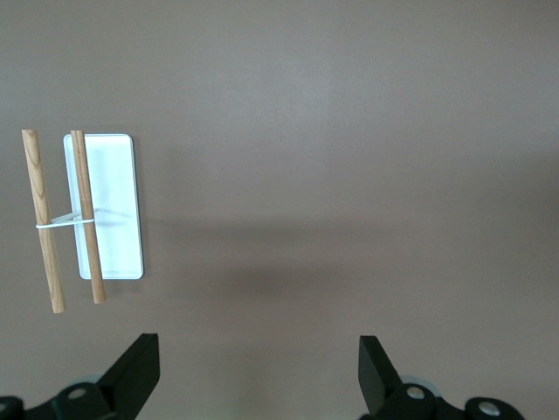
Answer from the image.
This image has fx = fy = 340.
Along the direction of approach, how far does the rack @ [83, 214] lie ahead of the tips? In millimeters, please. Reply in plain English.
Around 300 mm forward.
Please give the horizontal and the vertical move that line up the jaws with the rack @ [83, 214]. In millimeters, please. Reply in plain English.
Shift 263 mm left and 35 mm up.
